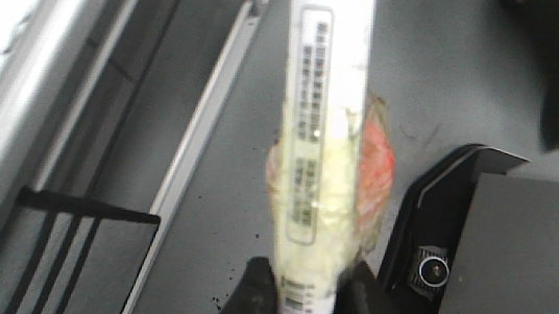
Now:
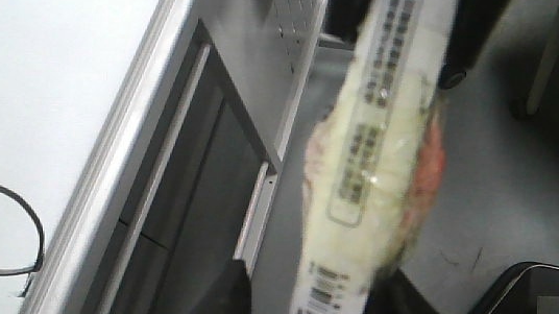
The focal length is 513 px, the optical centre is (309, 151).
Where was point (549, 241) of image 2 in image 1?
[502, 129]
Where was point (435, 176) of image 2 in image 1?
moved
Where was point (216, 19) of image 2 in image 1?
out of view
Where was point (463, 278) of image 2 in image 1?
[416, 151]
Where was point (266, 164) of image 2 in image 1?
[249, 3]
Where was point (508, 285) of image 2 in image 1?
[456, 160]
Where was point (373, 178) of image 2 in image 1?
moved
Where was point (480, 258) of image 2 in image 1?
[436, 135]
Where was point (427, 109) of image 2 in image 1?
moved
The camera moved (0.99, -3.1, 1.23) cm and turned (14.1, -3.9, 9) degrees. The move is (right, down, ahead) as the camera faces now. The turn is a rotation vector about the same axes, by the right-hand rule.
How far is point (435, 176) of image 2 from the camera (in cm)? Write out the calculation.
In image 1: it moved, so can't triangulate
Depth: about 10.4 cm
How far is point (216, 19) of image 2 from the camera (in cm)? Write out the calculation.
In image 1: out of view, so can't triangulate
Depth: about 44.0 cm
